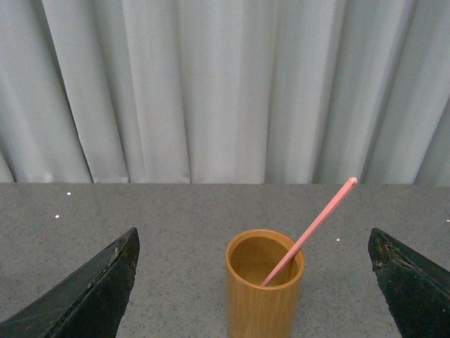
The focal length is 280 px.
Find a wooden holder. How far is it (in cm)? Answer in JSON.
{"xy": [261, 311], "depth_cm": 26.9}
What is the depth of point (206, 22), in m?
0.484
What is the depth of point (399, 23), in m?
0.492
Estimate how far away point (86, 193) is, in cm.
59.8
